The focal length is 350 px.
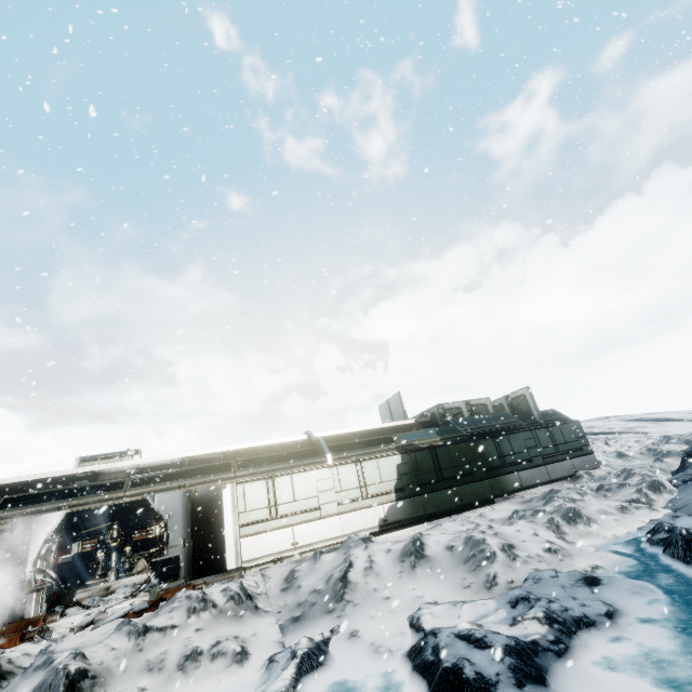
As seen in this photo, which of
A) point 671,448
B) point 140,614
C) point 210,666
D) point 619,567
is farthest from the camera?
point 671,448

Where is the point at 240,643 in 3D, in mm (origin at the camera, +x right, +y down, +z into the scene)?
(-2164, 6114, 7102)

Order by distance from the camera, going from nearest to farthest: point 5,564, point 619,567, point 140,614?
point 619,567
point 140,614
point 5,564

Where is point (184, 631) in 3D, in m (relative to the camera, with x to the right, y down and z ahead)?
(-3.51, 6.22, 7.52)

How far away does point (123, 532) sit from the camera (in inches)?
648

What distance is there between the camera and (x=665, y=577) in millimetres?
7504

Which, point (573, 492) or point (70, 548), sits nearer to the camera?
point (573, 492)

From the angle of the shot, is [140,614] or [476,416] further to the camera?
[476,416]

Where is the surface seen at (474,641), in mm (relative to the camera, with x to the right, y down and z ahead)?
(1933, 4460, 5219)

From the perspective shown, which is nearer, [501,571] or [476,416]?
[501,571]

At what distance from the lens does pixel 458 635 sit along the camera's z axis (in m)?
5.50

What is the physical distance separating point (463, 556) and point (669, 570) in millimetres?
4341

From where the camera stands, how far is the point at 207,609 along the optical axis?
812cm

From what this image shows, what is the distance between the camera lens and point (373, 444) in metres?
20.5

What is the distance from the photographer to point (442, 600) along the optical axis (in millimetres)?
7703

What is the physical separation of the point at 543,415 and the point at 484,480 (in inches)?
256

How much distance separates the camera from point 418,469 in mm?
14906

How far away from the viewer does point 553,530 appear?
385 inches

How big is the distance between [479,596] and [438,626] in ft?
5.55

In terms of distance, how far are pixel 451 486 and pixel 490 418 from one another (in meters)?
4.20

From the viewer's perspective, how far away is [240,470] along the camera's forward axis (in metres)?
13.3

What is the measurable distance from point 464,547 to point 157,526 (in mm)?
16143

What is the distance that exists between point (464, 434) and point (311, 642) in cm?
1223
